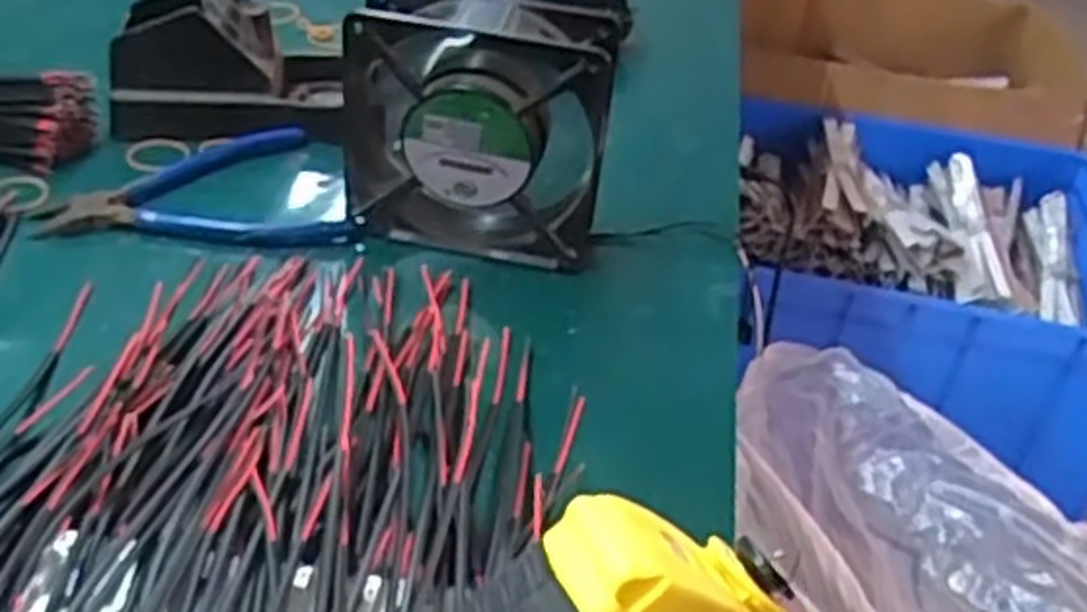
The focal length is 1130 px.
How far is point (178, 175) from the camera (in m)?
0.562
